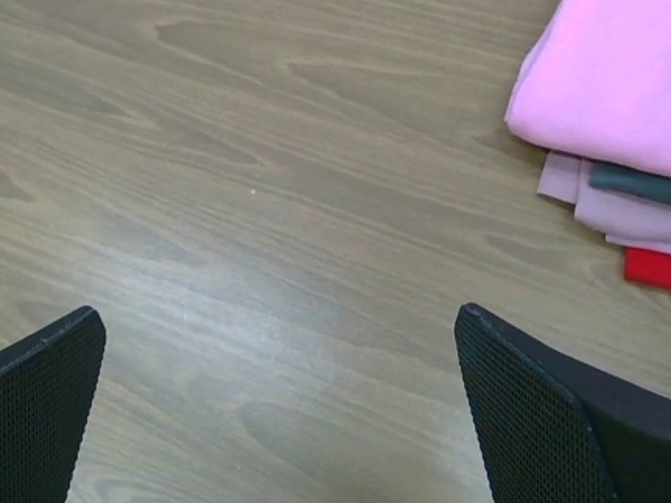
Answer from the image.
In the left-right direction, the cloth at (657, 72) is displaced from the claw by 177 mm right.
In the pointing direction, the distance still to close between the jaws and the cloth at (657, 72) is 163 mm.
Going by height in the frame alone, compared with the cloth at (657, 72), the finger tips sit lower.
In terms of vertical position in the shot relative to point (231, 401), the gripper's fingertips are further up.
